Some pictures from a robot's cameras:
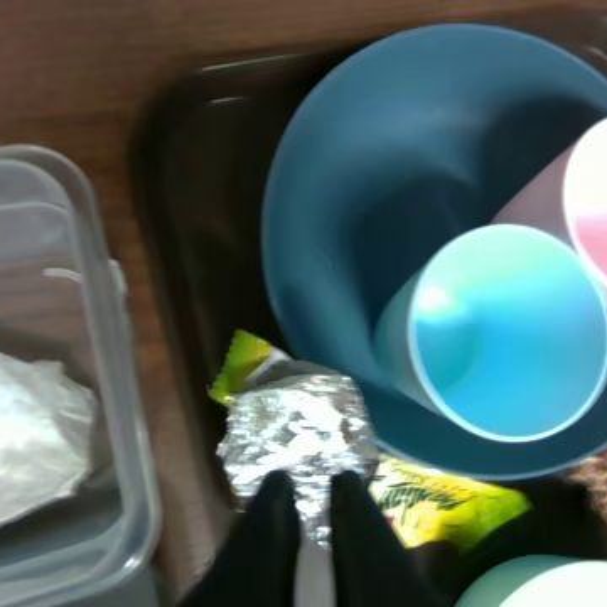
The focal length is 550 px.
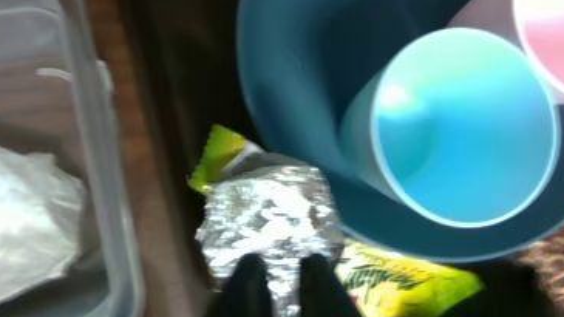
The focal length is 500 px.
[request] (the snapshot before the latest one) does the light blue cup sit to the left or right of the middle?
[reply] right
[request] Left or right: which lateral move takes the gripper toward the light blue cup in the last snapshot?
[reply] right
